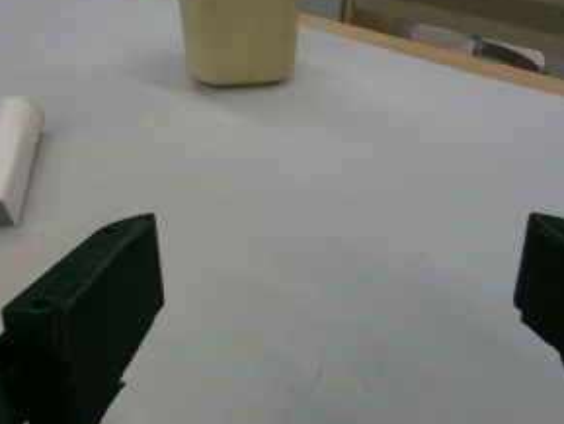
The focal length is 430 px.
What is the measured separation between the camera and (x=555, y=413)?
0.484ft

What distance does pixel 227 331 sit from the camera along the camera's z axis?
170mm

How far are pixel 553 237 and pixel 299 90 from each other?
26.4 centimetres

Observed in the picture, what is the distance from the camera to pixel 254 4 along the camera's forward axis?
277 millimetres

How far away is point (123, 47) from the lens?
0.373 m

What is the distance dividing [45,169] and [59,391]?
0.701 feet

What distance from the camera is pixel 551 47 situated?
1.180 metres

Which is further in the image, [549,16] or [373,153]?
[549,16]

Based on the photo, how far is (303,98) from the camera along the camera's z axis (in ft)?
1.035

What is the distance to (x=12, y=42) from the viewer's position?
0.373 meters

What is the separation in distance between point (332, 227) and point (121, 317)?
0.148 meters

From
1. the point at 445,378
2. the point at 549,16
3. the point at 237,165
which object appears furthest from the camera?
the point at 549,16

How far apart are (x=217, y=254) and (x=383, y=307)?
0.079m

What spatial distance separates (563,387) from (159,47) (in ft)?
1.215

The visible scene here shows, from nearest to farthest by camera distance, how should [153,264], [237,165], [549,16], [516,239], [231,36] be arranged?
[153,264] < [516,239] < [237,165] < [231,36] < [549,16]

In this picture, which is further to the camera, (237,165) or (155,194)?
(237,165)

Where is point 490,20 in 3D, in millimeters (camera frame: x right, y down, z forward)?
(627, -575, 1229)

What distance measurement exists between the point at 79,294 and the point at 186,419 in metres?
0.098

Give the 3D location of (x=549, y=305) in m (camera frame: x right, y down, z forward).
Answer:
(0.055, 0.019, 0.085)

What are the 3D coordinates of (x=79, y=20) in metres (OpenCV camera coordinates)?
(-0.197, -0.186, 0.416)

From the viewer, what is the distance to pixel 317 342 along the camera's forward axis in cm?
16.7

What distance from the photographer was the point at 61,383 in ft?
0.205

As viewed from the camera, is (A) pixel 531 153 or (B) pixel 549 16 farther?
(B) pixel 549 16
